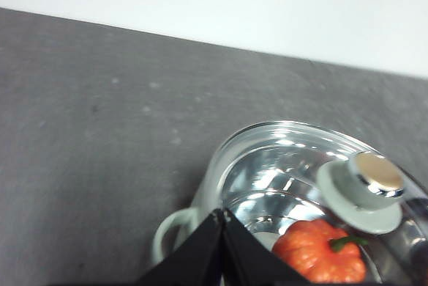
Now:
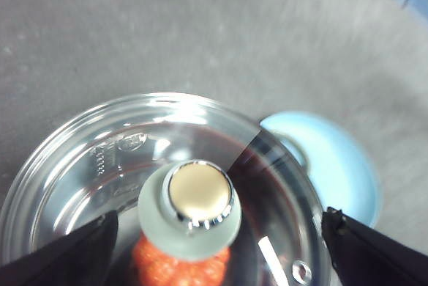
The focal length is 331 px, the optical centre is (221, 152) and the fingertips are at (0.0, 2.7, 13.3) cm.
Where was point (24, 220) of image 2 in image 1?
[219, 172]
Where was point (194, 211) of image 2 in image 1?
[374, 181]
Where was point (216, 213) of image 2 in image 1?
[392, 190]
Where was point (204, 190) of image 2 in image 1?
[383, 172]
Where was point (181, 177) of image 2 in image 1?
[364, 158]
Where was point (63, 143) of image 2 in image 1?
[253, 134]
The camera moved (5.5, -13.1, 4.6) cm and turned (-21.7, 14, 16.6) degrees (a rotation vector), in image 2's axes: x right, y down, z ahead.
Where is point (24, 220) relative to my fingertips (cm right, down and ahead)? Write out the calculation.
Same point in image 1: (219, 172)
Lens distortion: small
Without the rotation = (219, 172) rotated by (21.7, -14, -16.6) degrees = (121, 55)
Shift in y = 55 - 220 = -165 px
Pixels from centre = 55 - 152 = -97 px
Depth = (focal length × move down - pixels from centre × move ahead) / shift = (331 × (-13.1) - (-97) × 4.6) / (-165) = (-4336.1 - (-446.2)) / (-165) = -3889.9 / (-165) = 23.6 cm
Right of the camera ≈ -13.9 cm
Down from the camera ≈ 4.8 cm
From the fingertips = (right, down, depth) - fingertips = (-13.9, 4.8, 23.6) - (0.0, 2.7, 13.3) = (-13.9, 2.1, 10.3) cm
Between the fingers? no
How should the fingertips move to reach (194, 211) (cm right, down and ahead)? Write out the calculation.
Same point in image 1: (374, 181)
Lens distortion: small
Without the rotation = (374, 181) rotated by (21.7, -14, -16.6) degrees = (274, 23)
Shift in y = 23 - 211 = -188 px
Pixels from centre = 23 - 152 = -129 px
Depth = (focal length × move down - pixels from centre × move ahead) / shift = (331 × (-13.1) - (-129) × 4.6) / (-188) = (-4336.1 - (-593.4)) / (-188) = -3742.7 / (-188) = 19.9 cm
Right of the camera = (x - centre x) × depth / focal length = (194 - 221) × 19.9 / 331 = -1.6 cm
Down from the camera = (y - centre y) × depth / focal length = (211 - 152) × 19.9 / 331 = 3.5 cm
From the fingertips = (right, down, depth) - fingertips = (-1.6, 3.5, 19.9) - (0.0, 2.7, 13.3) = (-1.6, 0.8, 6.6) cm
Between the fingers? no
